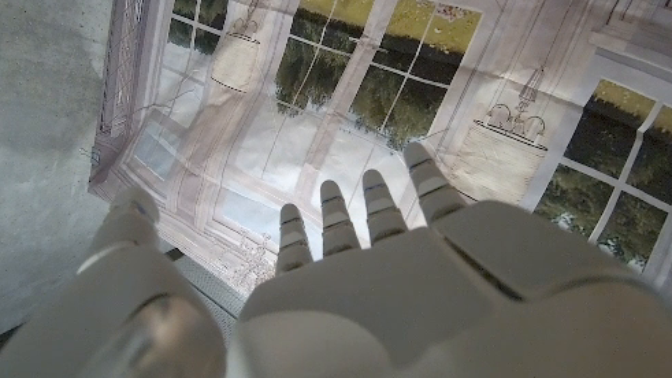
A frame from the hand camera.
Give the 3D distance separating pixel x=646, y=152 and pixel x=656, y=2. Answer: approximately 207mm
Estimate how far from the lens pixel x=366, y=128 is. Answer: approximately 577mm
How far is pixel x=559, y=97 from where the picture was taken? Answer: approximately 519mm
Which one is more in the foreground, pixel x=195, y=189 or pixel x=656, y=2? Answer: pixel x=656, y=2
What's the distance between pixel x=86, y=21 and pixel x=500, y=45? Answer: approximately 1070mm
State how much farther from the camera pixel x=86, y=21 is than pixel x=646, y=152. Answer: approximately 285mm
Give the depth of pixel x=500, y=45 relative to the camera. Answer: approximately 534mm
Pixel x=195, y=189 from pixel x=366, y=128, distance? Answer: approximately 431mm
